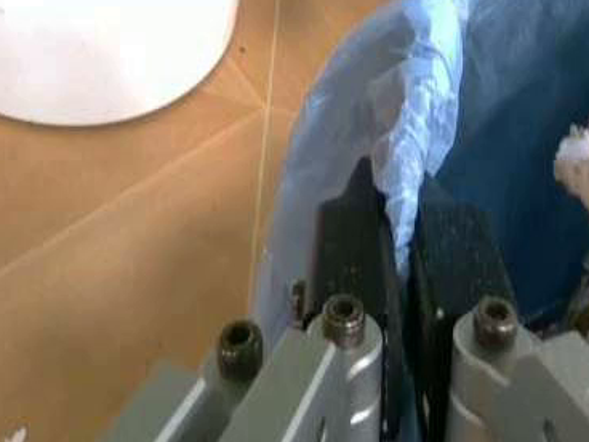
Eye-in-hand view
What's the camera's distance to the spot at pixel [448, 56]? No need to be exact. Depth: 11 centimeters.
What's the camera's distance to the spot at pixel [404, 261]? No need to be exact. Depth: 11 centimeters.
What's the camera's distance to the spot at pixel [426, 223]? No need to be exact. Depth: 11 centimeters.
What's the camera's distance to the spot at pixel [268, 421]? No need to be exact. Depth: 7 centimeters.
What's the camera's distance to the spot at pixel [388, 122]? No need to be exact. Depth: 11 centimeters.
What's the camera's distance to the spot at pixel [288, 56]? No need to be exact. Depth: 60 centimeters.
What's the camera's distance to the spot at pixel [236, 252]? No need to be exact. Close to 47 centimeters.
